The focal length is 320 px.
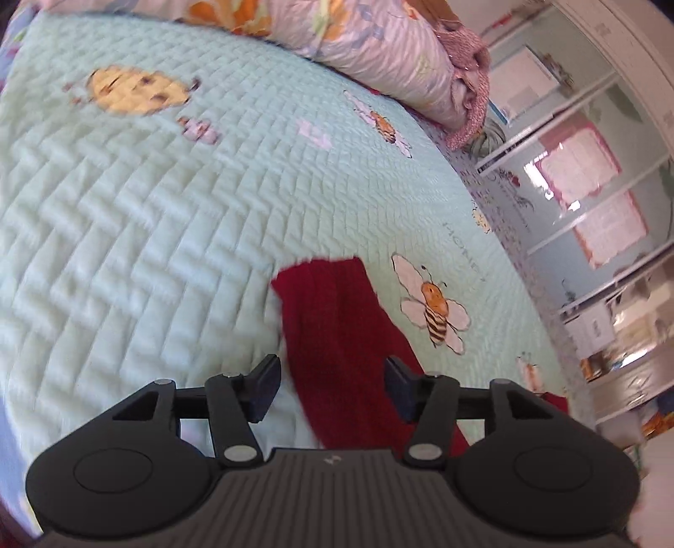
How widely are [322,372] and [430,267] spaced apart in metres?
0.185

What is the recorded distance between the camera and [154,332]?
11.6 cm

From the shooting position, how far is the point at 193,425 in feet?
0.356

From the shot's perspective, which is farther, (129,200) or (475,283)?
(475,283)

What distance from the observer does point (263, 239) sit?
0.179m

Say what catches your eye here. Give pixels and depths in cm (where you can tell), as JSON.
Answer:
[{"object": "folded floral blanket", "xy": [359, 55]}, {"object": "dark red garment", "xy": [337, 333], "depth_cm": 17.0}, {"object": "pale green quilt", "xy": [147, 218], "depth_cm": 13.5}]

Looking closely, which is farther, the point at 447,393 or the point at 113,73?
the point at 113,73

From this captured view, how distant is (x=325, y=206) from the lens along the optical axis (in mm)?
236

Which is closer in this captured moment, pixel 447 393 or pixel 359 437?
pixel 447 393

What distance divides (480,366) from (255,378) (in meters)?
0.250

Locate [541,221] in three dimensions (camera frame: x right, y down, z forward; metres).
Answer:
(1.524, -0.462, 1.870)

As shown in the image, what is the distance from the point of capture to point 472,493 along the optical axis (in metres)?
0.044

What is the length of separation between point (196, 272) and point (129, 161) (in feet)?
0.261

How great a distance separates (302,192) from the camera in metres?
0.226

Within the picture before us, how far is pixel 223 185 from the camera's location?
177 mm

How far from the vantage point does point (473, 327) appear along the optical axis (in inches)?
11.95

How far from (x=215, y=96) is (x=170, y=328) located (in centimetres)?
20.0

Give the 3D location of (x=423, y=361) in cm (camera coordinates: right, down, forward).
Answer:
(6.9, 5.6, 22.4)
